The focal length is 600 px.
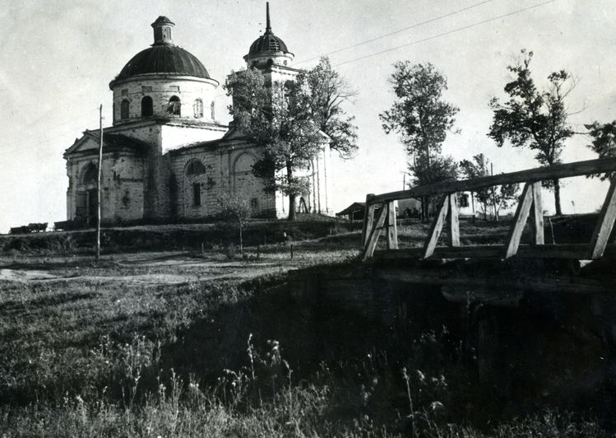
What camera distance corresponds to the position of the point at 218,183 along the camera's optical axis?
3719 cm

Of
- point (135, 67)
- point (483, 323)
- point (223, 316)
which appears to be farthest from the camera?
point (135, 67)

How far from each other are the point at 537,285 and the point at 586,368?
0.95 m

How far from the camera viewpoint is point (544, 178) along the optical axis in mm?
6390

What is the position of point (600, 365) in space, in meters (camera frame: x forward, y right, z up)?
(5.99, 2.89, -1.44)

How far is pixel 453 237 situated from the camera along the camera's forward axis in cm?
788

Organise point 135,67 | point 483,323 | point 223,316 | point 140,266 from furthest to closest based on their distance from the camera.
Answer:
1. point 135,67
2. point 140,266
3. point 223,316
4. point 483,323

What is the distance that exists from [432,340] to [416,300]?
1.05 metres

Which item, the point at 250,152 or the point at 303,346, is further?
the point at 250,152

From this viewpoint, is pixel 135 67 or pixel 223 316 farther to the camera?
pixel 135 67

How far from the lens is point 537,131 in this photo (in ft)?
107

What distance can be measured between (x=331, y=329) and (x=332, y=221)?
74.4ft

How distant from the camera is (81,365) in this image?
9441mm

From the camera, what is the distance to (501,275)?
683cm

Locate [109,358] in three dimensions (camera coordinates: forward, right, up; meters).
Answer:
(9.58, -3.16, -2.22)

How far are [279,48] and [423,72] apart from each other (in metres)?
11.3

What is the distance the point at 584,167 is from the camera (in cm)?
593

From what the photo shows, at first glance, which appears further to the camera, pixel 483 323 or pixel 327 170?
pixel 327 170

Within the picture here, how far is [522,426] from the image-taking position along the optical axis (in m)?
5.62

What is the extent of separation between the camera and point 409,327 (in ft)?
27.4

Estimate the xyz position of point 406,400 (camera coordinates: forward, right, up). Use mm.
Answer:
(6790, 1108, -2037)

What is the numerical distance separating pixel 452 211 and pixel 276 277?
4495 mm

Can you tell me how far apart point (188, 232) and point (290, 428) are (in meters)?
24.2
